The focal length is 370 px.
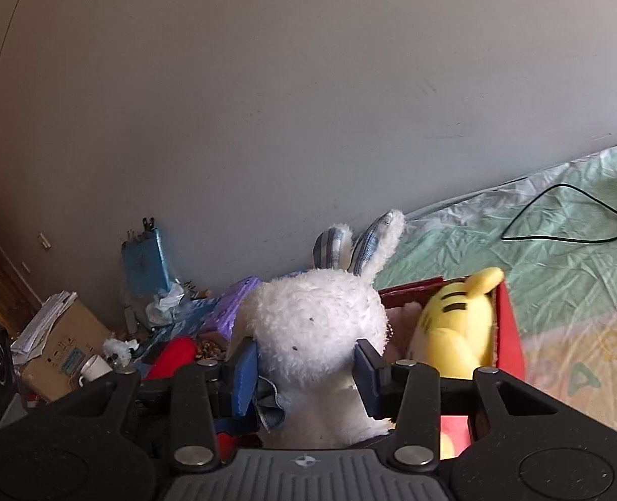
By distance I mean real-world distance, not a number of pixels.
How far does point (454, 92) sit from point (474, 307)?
485 mm

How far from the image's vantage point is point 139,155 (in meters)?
0.944

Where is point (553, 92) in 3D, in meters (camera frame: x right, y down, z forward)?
(0.422, -0.273, 0.504)

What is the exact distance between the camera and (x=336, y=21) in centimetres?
58.0

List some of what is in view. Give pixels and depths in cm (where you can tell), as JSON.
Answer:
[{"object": "bedsheet", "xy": [584, 290], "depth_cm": 35.2}, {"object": "red box", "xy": [508, 331]}]

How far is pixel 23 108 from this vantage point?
1.019 m

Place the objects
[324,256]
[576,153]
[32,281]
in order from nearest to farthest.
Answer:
[324,256], [576,153], [32,281]

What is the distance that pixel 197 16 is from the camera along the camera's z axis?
2.145 feet

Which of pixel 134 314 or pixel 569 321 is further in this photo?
pixel 134 314

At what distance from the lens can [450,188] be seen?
68.8 centimetres

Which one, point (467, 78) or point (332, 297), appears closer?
point (332, 297)

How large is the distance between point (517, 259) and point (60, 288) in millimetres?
2090

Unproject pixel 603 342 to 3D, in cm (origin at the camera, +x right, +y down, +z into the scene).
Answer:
(29.9, 9.2, 28.6)

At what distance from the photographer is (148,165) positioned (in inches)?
37.52

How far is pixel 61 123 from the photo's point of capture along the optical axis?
99.0cm

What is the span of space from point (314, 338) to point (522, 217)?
20.72 inches

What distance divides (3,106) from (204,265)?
112.2 centimetres

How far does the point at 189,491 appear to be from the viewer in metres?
0.047
